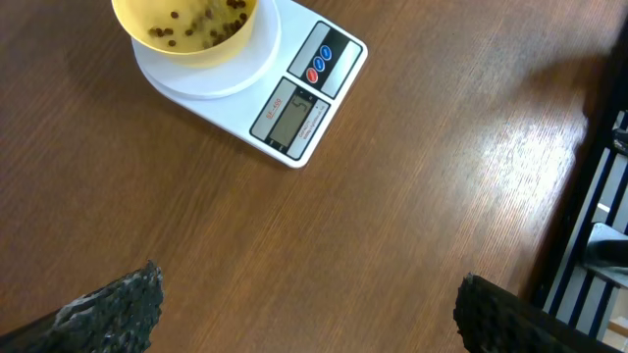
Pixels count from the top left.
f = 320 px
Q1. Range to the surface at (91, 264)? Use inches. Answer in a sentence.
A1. The distance between the lens and the surface at (91, 264) is 11.7 in.

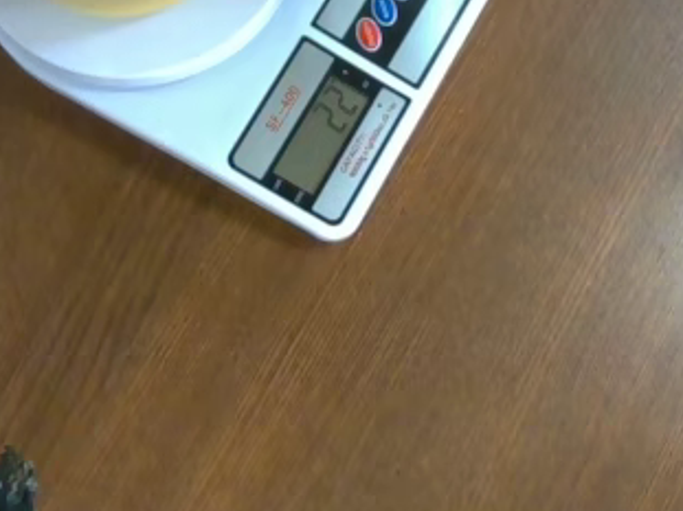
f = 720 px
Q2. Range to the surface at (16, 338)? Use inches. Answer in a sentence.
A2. The distance between the lens and the surface at (16, 338) is 12.4 in.

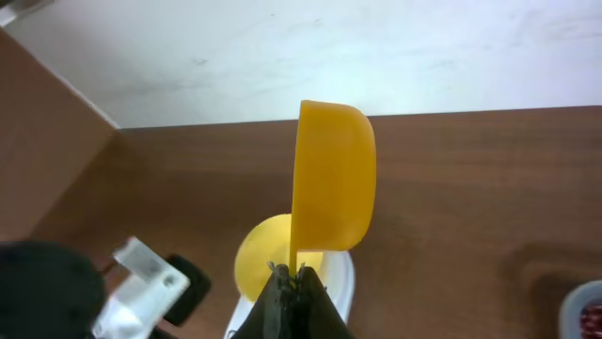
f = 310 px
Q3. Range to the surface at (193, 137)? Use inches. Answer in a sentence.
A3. The distance between the lens and the surface at (193, 137) is 31.5 in.

